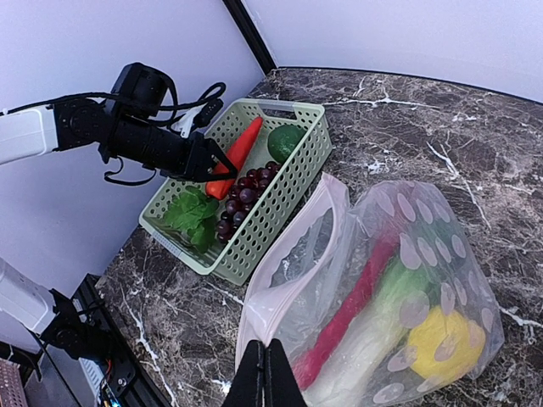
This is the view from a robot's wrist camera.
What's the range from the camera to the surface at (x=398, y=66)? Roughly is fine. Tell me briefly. Roughly 51cm from the viewpoint.
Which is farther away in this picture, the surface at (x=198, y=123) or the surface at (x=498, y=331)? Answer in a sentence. The surface at (x=198, y=123) sits farther back.
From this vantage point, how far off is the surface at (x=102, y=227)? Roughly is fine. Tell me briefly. 57cm from the camera.
